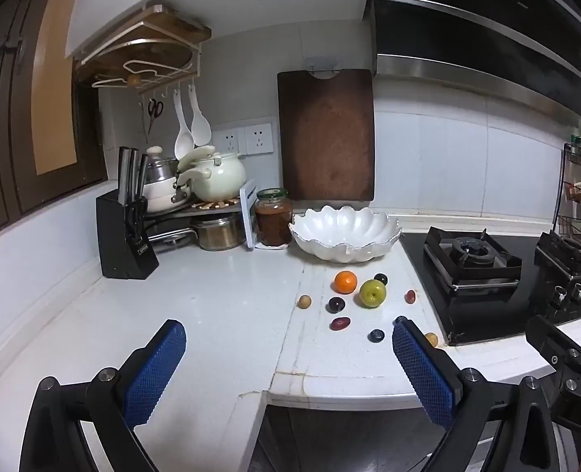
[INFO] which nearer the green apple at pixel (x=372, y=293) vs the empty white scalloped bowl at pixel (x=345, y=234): the green apple
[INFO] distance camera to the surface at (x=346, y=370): 30.2 cm
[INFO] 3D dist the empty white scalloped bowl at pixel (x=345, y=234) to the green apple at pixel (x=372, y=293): 32.3 cm
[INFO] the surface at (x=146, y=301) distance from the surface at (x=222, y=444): 37.7 cm
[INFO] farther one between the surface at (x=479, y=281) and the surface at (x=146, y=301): the surface at (x=146, y=301)
